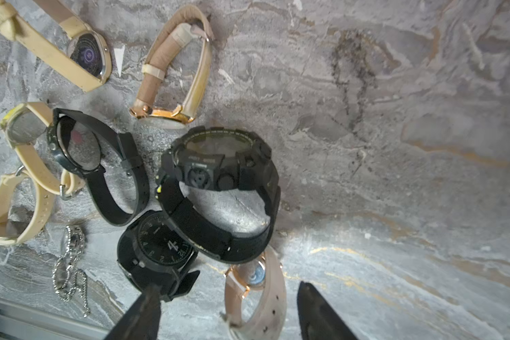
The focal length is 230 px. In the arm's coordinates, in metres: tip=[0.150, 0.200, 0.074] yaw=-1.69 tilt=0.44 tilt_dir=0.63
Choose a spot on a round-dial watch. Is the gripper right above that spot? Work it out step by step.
Round-dial watch: pixel (157, 257)
Going straight down, the gripper lands at: (257, 244)
Offset right in the picture ≈ -0.061 m
Offset up in the picture ≈ -0.010 m
Picture right, in the arm's axes = (cos(yaw), sin(yaw)) = (cos(-1.69), sin(-1.69)) = (-0.119, -0.993)
Picture up, in the arm's axes = (-sin(yaw), cos(yaw)) = (0.993, -0.119)
Move = offset right × picture right + offset up × picture up = -0.061 × (-0.119, -0.993) + (-0.010) × (0.993, -0.119) = (-0.003, 0.062) m
Target = tip + move = (0.150, 0.200) + (-0.003, 0.062) = (0.147, 0.262) m
Distance to move = √((-0.003)² + 0.062²) = 0.062 m
Lined up (within 0.02 m)? 0.062 ≥ 0.02, so no
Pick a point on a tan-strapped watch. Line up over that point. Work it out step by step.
Tan-strapped watch: pixel (180, 32)
Going straight down, the gripper lands at: (257, 244)
Offset right in the picture ≈ -0.052 m
Offset up in the picture ≈ 0.121 m
Picture right, in the arm's axes = (cos(yaw), sin(yaw)) = (cos(-1.69), sin(-1.69)) = (-0.119, -0.993)
Picture up, in the arm's axes = (-sin(yaw), cos(yaw)) = (0.993, -0.119)
Move = offset right × picture right + offset up × picture up = -0.052 × (-0.119, -0.993) + 0.121 × (0.993, -0.119) = (0.126, 0.037) m
Target = tip + move = (0.150, 0.200) + (0.126, 0.037) = (0.276, 0.237) m
Distance to move = √(0.126² + 0.037²) = 0.131 m
Lined up already (within 0.02 m)? 0.131 ≥ 0.02, so no
